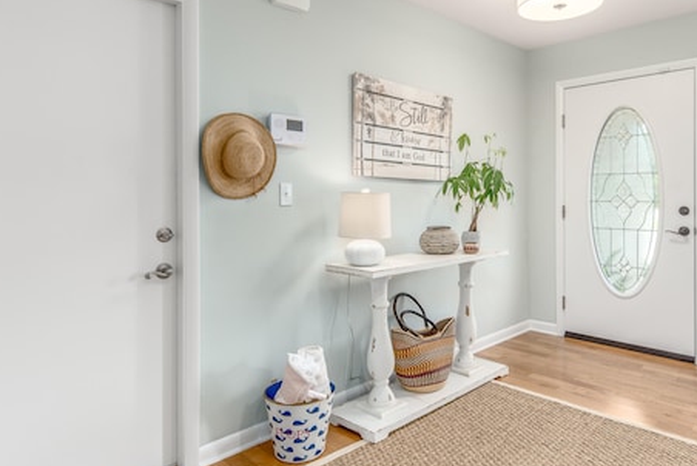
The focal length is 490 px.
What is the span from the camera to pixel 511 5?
3.05 metres

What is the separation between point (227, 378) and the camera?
2.29m

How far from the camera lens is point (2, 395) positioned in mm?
1795

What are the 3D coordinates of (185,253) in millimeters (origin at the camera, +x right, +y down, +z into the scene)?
(-679, 83, 2110)

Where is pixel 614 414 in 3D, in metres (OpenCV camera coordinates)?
(1.41, 0.95, 2.60)

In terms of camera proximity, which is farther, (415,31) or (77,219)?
(415,31)

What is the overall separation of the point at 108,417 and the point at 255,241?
906 mm

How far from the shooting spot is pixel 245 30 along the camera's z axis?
226 cm

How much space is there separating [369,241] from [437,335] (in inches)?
28.6

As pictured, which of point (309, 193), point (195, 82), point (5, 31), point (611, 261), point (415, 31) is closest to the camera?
point (5, 31)

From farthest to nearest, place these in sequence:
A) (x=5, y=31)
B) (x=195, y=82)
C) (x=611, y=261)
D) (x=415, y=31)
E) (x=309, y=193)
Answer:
(x=611, y=261)
(x=415, y=31)
(x=309, y=193)
(x=195, y=82)
(x=5, y=31)

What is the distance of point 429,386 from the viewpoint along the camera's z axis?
2.77 m

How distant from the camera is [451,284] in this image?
11.3 feet

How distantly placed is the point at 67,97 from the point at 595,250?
11.9 feet

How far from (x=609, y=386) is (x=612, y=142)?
71.4 inches

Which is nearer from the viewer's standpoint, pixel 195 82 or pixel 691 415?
pixel 195 82

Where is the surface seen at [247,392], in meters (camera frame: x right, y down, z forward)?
(-0.46, 0.73, 2.36)

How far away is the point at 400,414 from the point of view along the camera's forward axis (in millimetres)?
2524

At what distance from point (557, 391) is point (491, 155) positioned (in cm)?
174

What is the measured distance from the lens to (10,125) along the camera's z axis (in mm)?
1739

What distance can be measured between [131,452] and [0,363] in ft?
2.10

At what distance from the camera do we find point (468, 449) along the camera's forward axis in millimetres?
2276

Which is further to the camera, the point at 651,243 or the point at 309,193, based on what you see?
the point at 651,243
